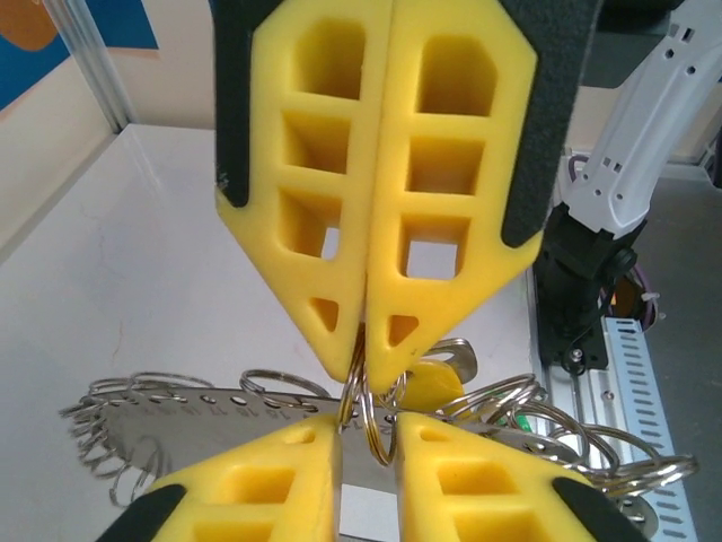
- the camera and the spot at pixel (557, 230) more than 20 cm apart? True or false?
- True
- In this photo, does the spot at pixel (34, 130) lie less than 40 cm from the point the shot was taken from? True or false?
- False
- How do the spot at pixel (595, 417) and the spot at pixel (200, 97) compare, which is closer to the camera?
- The spot at pixel (595, 417)
- Does the spot at pixel (452, 471) or the spot at pixel (38, 449) sit farther from the camera?
- The spot at pixel (38, 449)
